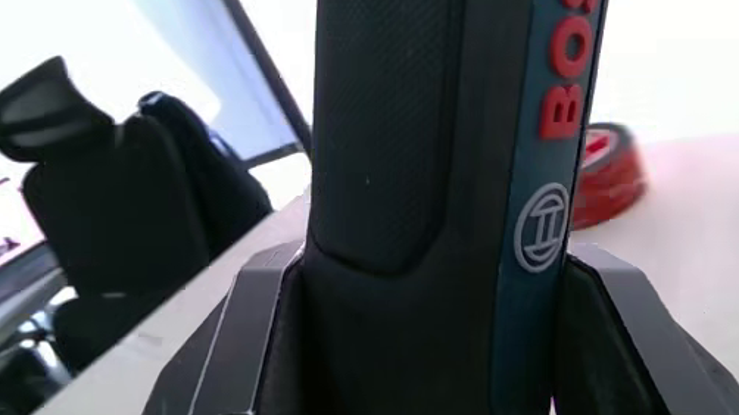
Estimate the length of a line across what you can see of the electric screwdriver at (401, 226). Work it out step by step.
Actual size ≈ 3.3 cm
Endpoints: (310, 222), (566, 235)
Apparent size = √((566 − 310)² + (235 − 222)²) = 256 px
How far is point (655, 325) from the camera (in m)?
0.066
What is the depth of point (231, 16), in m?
1.079
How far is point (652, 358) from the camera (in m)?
0.062
